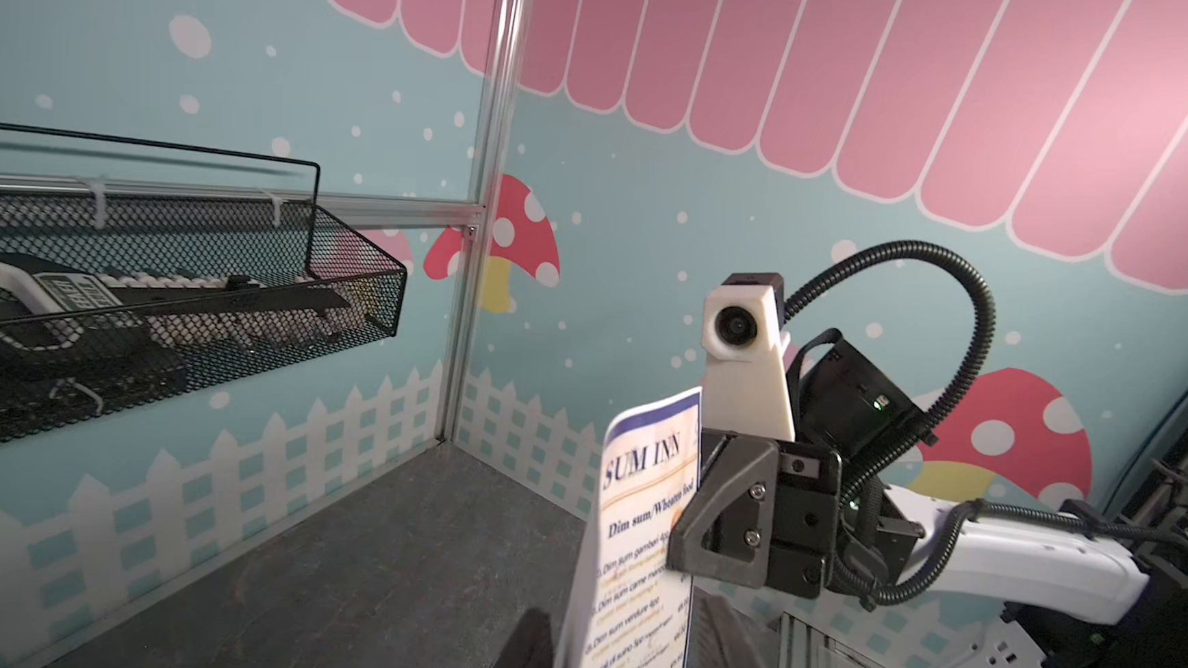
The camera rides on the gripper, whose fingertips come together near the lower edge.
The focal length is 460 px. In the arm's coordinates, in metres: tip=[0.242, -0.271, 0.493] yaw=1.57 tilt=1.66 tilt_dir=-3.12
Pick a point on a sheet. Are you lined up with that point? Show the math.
Sheet: at (639, 544)
Going straight down, the gripper lands: below the image
Offset right in the image ≈ 0.014 m
Offset up in the image ≈ 0.057 m
Image right, in the arm's axes = (cos(yaw), sin(yaw)) = (cos(1.57), sin(1.57)) = (0.001, 1.000)
Image up, in the arm's axes = (-sin(yaw), cos(yaw)) = (-1.000, 0.001)
Move = offset right × image right + offset up × image up = 0.014 × (0.001, 1.000) + 0.057 × (-1.000, 0.001) = (-0.057, 0.014) m
Goal = tip + move = (0.242, -0.271) + (-0.057, 0.014) = (0.185, -0.257) m
Distance to move = √((-0.057)² + 0.014²) = 0.059 m
Lined up (within 0.02 m)? 0.059 ≥ 0.02, so no
